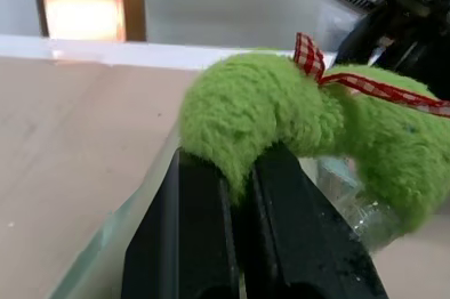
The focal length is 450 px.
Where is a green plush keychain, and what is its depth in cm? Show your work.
Pixel: (322, 124)
Edge pixels: (182, 99), (442, 200)
Size in pixels = √((442 − 182)² + (200 − 99)²) = 279 px
Actual size ≈ 5.8 cm
Distance = focal length × actual size ÷ size in pixels = 450 × 5.8 ÷ 279 = 9.4 cm
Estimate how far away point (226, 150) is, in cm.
7.4
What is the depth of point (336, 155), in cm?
10.1
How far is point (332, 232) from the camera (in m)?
0.066
